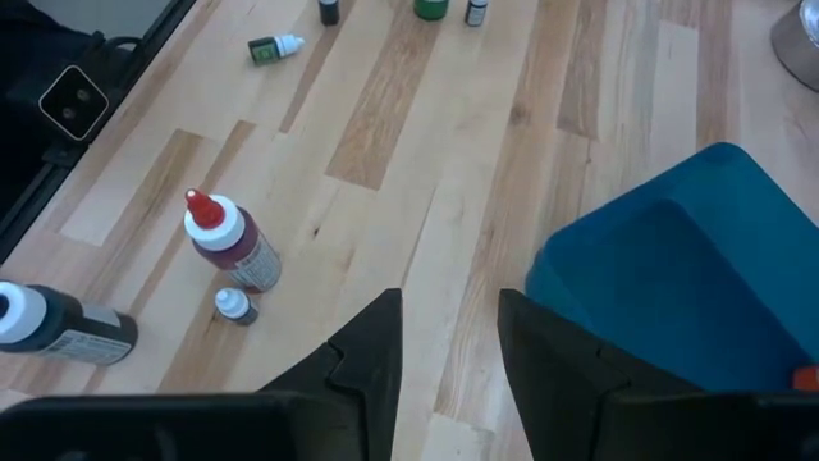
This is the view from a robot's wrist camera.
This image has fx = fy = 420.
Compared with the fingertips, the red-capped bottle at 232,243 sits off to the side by 10.7 centimetres to the left.
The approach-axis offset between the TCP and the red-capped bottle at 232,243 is 11.2 centimetres.
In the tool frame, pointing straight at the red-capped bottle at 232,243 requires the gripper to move down.
